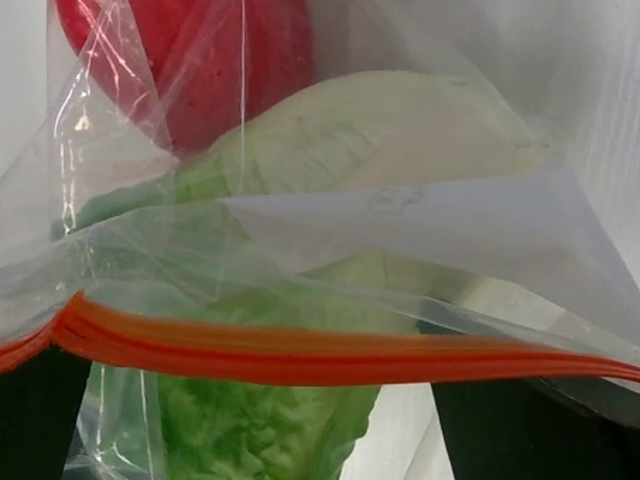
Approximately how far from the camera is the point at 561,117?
0.183m

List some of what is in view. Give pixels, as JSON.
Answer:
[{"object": "orange-red zip strip", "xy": [243, 352]}]

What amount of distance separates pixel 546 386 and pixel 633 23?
12.5 cm

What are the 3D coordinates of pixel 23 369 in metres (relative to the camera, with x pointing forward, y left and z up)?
(0.100, 0.056, -0.025)

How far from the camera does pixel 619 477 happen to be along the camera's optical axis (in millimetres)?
71

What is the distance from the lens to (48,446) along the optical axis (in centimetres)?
11.3

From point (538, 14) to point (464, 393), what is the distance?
0.395 feet

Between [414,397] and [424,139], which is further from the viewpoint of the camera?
[414,397]

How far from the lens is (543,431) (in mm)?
89

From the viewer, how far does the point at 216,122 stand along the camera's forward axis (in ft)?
0.611

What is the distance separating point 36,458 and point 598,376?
10.6 cm

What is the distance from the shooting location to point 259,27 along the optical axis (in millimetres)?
178

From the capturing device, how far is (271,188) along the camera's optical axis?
170mm

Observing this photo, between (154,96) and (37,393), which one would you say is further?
(154,96)

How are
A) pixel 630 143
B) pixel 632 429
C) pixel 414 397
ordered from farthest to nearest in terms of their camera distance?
1. pixel 414 397
2. pixel 630 143
3. pixel 632 429

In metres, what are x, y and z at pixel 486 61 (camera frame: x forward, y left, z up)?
(0.187, -0.055, 0.059)

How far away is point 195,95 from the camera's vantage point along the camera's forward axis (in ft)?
0.605
